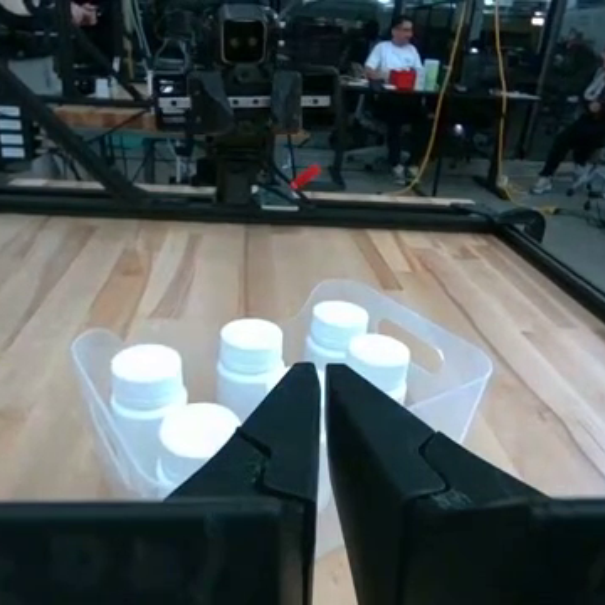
the white cap at (252, 336) - width ... 1.4 in.
the bottle at (378, 355) depth estimate ... 11.9 in.
